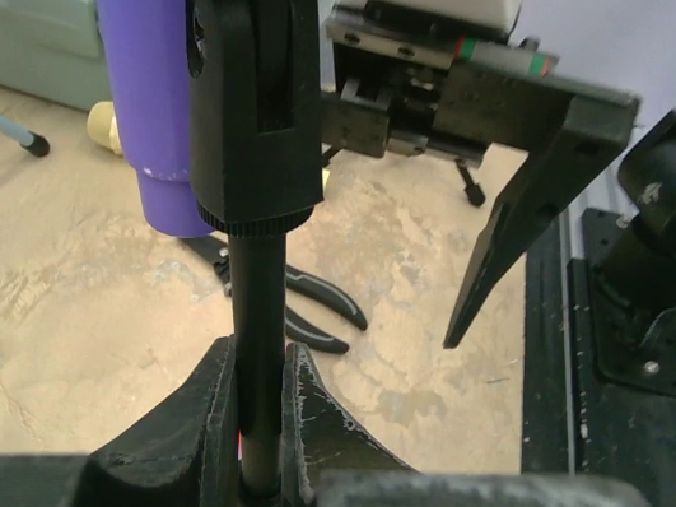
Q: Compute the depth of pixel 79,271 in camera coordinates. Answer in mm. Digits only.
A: 417
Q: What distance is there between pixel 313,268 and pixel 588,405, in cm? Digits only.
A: 22.6
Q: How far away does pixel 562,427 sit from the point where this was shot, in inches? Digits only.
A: 15.3
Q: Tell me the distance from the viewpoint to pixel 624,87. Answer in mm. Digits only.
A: 660
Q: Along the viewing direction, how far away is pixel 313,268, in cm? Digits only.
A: 45.7
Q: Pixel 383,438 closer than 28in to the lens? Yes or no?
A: Yes.
